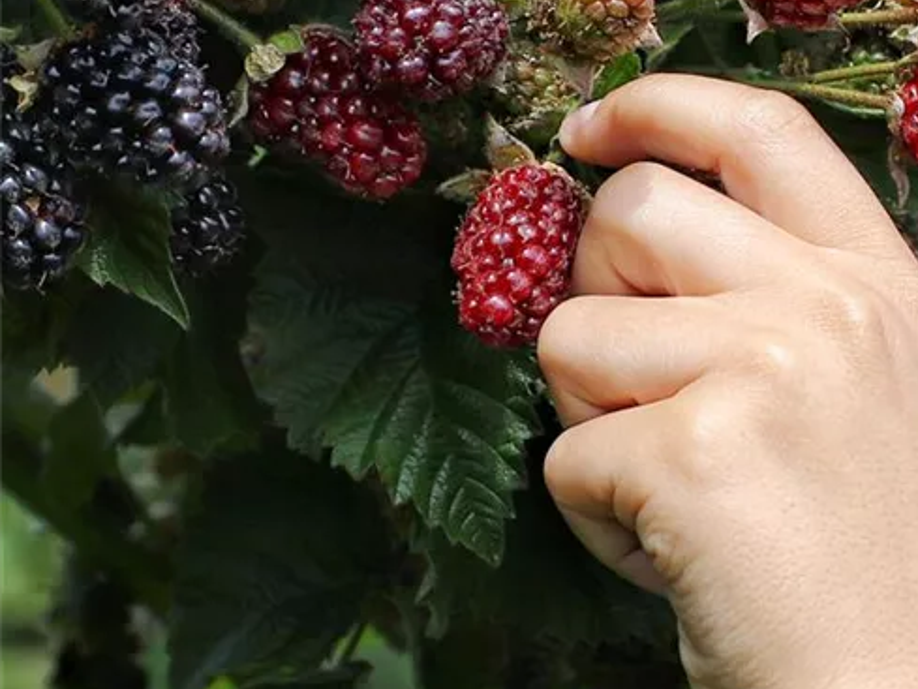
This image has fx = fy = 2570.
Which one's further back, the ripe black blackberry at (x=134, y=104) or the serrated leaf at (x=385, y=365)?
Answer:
serrated leaf
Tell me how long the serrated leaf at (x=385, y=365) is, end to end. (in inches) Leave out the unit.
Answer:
2.9
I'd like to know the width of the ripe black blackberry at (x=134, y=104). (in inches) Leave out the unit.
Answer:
1.0
